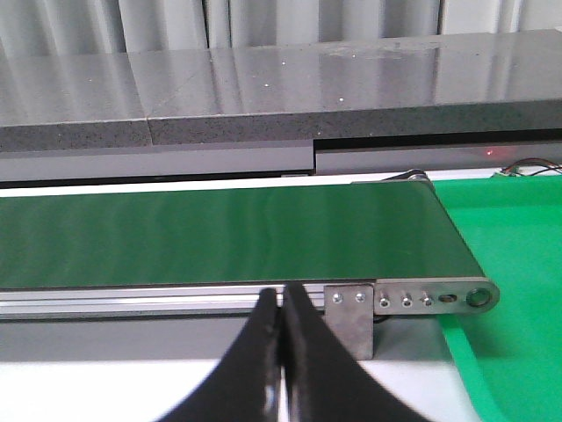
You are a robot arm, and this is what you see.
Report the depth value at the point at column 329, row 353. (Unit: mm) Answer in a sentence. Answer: Measured from the camera, the point at column 329, row 353 is 80 mm away.
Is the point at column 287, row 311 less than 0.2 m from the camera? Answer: Yes.
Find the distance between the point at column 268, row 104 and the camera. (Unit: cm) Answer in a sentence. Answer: The z-distance from the camera to the point at column 268, row 104 is 61.1 cm.
